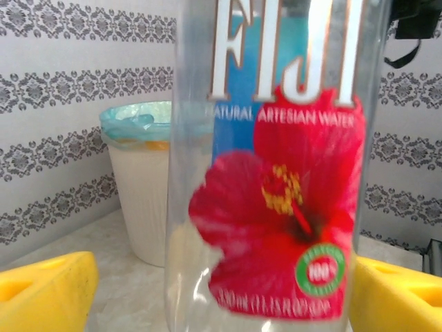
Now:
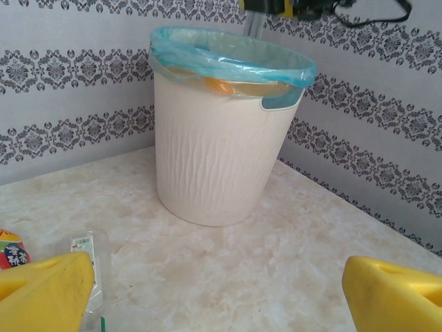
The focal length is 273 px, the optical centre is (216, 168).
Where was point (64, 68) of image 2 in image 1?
[28, 157]
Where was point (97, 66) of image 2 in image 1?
[57, 149]
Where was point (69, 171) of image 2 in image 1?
[44, 249]
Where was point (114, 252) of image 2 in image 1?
[100, 311]
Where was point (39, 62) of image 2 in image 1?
[4, 157]
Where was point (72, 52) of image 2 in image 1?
[33, 142]
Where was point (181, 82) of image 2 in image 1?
[130, 149]
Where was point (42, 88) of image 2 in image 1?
[9, 179]
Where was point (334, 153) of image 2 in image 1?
hidden
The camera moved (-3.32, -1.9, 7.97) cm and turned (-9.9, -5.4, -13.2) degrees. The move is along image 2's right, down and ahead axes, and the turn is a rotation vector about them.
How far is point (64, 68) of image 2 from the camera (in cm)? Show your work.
In image 1: (28, 157)
Lens distortion: small
Without the rotation = (28, 157) rotated by (9.9, 5.4, 13.2) degrees = (70, 72)
Shift in x = 70 − 64 = 6 px, too small to triangulate
Estimated depth ≈ 50.0 cm
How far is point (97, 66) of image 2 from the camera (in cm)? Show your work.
In image 1: (57, 149)
Lens distortion: small
Without the rotation = (57, 149) rotated by (9.9, 5.4, 13.2) degrees = (98, 70)
Shift in y = 70 − 66 = 4 px, too small to triangulate
Estimated depth ≈ 54.0 cm
